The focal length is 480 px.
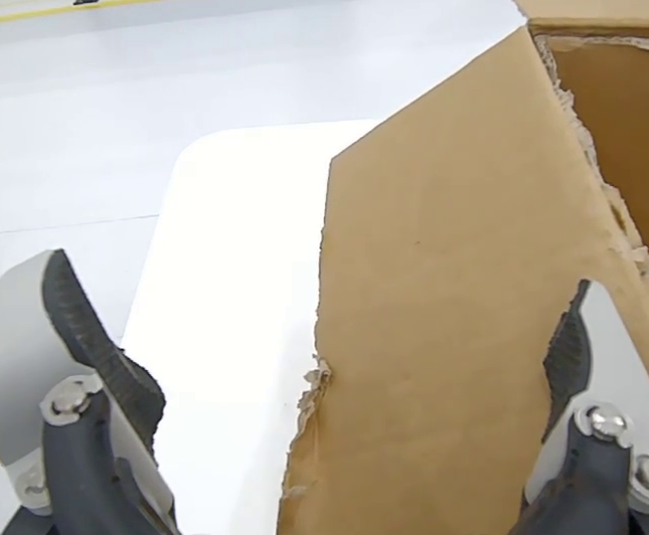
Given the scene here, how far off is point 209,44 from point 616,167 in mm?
2231

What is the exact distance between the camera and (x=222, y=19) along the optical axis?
2334 millimetres

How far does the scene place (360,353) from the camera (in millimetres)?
160

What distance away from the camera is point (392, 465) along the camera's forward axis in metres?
0.129

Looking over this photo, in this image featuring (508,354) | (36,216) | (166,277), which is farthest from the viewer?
(36,216)

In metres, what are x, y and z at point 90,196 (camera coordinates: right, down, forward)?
(-0.748, -0.226, 1.545)

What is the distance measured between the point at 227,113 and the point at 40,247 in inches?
31.01

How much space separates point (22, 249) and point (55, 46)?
139.5 cm

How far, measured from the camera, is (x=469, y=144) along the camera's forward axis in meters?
0.179

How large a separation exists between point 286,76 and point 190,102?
1.269 feet

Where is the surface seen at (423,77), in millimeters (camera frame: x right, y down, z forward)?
(377, -725, 1827)

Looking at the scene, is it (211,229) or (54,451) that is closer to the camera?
(54,451)

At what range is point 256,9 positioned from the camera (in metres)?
2.381

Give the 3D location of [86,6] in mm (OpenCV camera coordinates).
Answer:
(-1300, -1422, 2603)

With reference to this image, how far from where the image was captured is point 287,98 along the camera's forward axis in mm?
1810

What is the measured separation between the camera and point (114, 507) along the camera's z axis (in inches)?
2.91

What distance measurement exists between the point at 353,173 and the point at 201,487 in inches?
6.90

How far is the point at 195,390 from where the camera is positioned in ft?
0.923

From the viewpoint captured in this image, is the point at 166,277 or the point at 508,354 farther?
the point at 166,277

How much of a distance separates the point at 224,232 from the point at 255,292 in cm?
6.8

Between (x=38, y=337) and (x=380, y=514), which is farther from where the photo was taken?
(x=380, y=514)

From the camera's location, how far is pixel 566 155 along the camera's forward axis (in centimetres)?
14.4

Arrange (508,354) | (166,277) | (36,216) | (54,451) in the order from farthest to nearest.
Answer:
1. (36,216)
2. (166,277)
3. (508,354)
4. (54,451)
